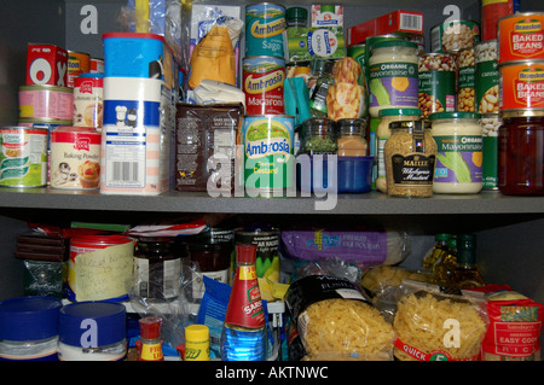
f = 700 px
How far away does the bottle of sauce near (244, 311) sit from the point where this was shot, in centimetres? 96.0
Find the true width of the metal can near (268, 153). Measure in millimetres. 66
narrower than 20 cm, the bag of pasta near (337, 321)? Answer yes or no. yes
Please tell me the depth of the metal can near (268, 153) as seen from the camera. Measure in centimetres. 95.4
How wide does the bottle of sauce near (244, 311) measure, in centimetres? 5.2
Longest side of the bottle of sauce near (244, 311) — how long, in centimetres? 16.0
